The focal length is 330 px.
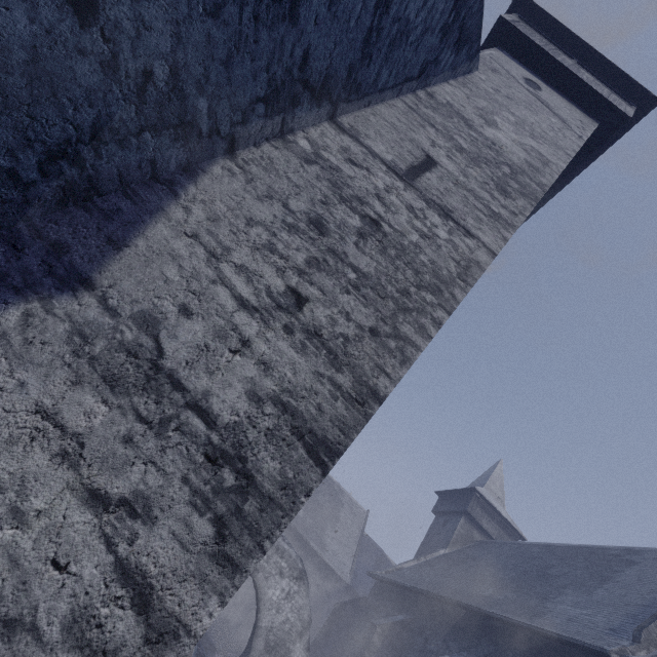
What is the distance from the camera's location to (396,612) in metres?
15.2

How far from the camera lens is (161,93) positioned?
2217mm

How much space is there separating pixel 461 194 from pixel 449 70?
311 cm

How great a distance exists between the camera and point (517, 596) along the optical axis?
11.9 meters

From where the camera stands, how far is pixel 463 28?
4.84 meters

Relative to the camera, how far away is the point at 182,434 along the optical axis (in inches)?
71.9

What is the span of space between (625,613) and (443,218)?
42.3 feet

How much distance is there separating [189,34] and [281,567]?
10.6 metres

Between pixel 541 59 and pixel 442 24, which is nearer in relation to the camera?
pixel 442 24

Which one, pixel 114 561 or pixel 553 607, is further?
pixel 553 607

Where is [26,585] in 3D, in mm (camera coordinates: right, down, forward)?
(-1265, 1076, 1374)

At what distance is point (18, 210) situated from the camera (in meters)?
2.05

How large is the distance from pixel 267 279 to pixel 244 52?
1710 millimetres

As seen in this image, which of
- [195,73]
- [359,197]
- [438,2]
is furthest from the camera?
[438,2]

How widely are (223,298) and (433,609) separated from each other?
1711 centimetres

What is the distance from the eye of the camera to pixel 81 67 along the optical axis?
1.79 m

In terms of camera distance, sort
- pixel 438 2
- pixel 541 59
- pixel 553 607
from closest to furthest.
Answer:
pixel 438 2 < pixel 541 59 < pixel 553 607

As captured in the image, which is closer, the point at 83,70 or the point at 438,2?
the point at 83,70

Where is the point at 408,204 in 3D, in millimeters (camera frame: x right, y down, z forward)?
(869, -1351, 3588)

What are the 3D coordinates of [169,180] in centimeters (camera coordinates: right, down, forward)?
(-130, -121, 268)

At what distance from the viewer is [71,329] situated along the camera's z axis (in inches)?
75.1

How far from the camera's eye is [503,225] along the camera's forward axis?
13.2 feet

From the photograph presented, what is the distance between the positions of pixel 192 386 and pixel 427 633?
1662 centimetres
